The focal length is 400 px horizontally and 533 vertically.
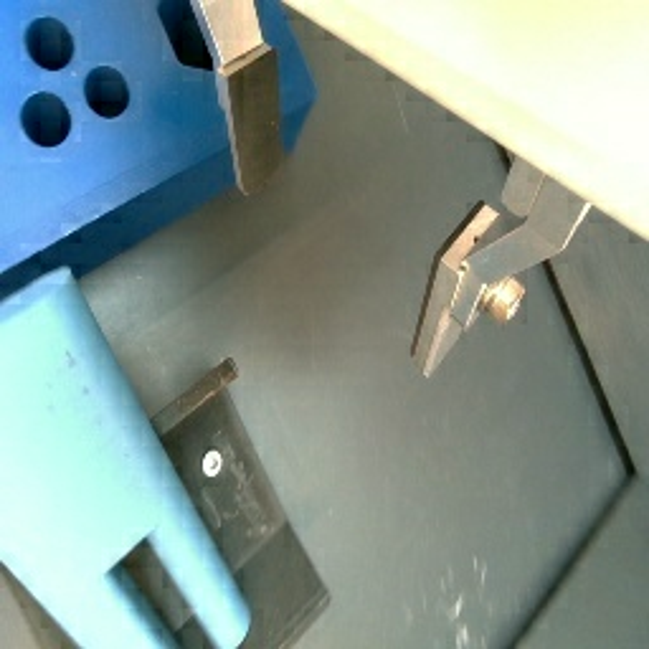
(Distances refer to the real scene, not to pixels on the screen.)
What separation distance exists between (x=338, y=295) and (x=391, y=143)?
9.5cm

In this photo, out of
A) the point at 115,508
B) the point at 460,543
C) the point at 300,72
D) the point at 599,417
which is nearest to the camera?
the point at 115,508

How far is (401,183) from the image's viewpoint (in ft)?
0.917

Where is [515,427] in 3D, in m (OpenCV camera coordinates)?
(0.148, 0.057, 0.291)

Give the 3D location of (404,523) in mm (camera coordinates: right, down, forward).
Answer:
(57, 97, 255)

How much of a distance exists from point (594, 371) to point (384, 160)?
0.210 meters

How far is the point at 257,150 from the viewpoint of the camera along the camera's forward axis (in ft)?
0.475

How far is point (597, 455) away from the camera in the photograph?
12.37 inches

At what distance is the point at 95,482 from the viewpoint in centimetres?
13.2

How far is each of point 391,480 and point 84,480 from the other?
181 millimetres

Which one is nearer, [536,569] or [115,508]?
[115,508]

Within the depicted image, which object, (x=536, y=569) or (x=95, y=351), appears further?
(x=536, y=569)

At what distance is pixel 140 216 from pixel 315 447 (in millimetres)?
137

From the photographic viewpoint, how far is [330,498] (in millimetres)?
241

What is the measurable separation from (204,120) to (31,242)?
3.29 inches

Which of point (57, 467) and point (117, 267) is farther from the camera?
point (117, 267)

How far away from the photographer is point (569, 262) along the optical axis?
11.89 inches

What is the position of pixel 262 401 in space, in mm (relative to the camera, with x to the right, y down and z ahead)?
(-32, 34, 233)

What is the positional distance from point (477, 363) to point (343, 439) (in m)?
0.112

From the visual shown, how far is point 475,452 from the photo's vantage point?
278 millimetres

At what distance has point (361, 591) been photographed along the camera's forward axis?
0.241 meters

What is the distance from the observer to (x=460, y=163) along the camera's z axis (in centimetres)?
29.8

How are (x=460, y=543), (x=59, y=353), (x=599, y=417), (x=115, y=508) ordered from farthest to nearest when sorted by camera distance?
(x=599, y=417) > (x=460, y=543) > (x=115, y=508) > (x=59, y=353)
